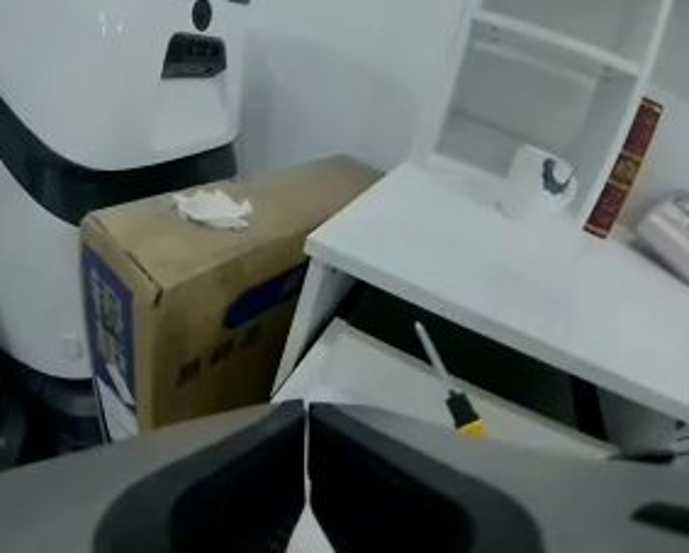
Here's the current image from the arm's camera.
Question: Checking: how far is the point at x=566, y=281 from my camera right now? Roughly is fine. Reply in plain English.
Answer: The camera is separated from the point at x=566, y=281 by 37 cm.

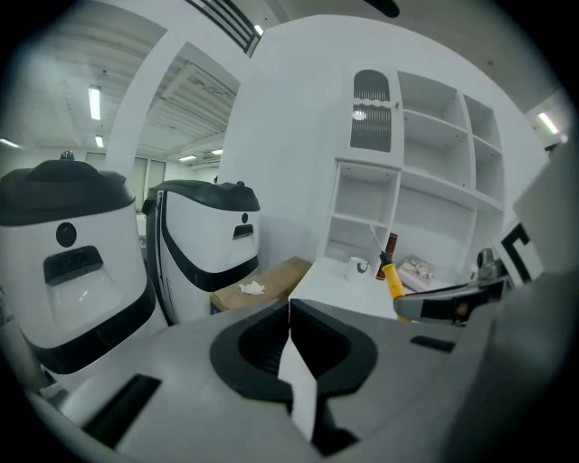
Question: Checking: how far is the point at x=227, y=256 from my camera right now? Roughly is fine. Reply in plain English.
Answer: The camera is separated from the point at x=227, y=256 by 62 cm.

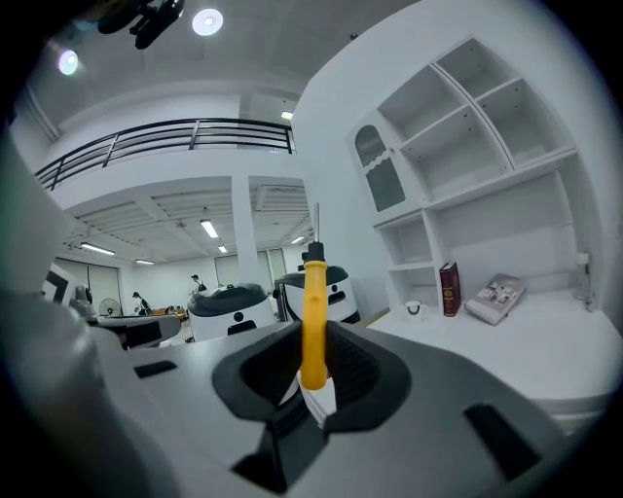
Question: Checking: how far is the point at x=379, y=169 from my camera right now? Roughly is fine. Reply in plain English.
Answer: The camera is separated from the point at x=379, y=169 by 72 cm.

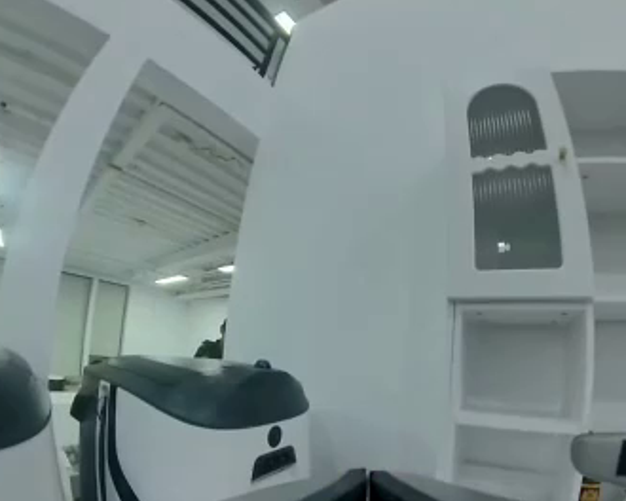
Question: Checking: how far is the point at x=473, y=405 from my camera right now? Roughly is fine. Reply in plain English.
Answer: The camera is separated from the point at x=473, y=405 by 65 cm.

